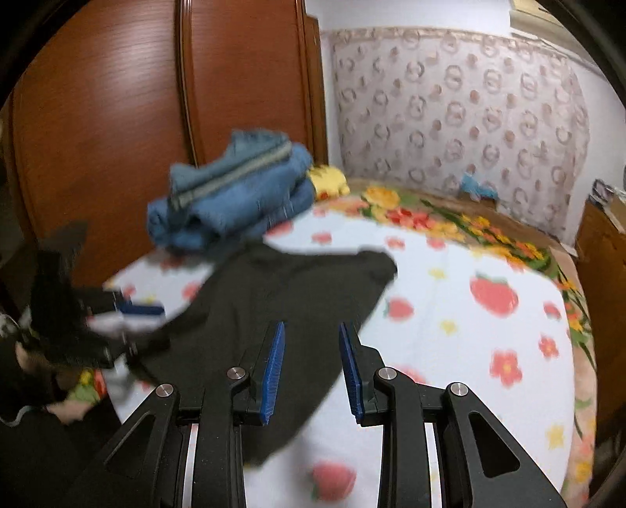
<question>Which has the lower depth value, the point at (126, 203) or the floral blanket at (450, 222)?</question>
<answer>The point at (126, 203).</answer>
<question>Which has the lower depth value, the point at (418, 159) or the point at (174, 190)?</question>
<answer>The point at (174, 190).</answer>
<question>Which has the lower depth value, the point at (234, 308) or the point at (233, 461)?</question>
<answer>The point at (233, 461).</answer>
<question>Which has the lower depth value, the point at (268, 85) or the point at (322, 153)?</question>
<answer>The point at (268, 85).</answer>
